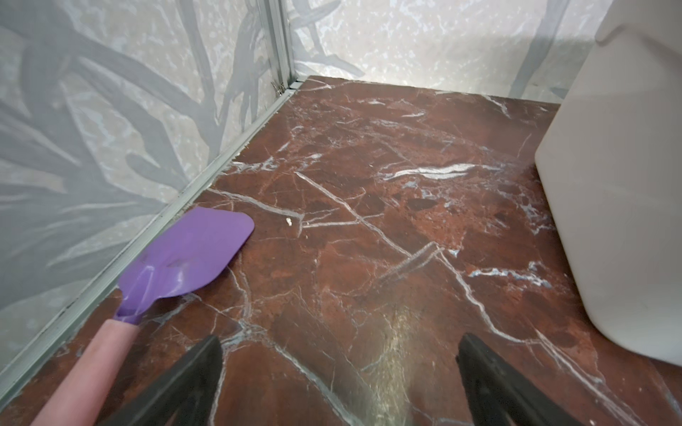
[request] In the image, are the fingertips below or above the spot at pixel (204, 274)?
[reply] below
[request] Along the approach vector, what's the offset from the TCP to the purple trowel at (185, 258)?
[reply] 76 millimetres
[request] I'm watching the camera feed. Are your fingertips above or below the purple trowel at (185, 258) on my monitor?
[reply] below
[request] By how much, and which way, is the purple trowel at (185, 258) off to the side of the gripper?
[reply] left 106 millimetres
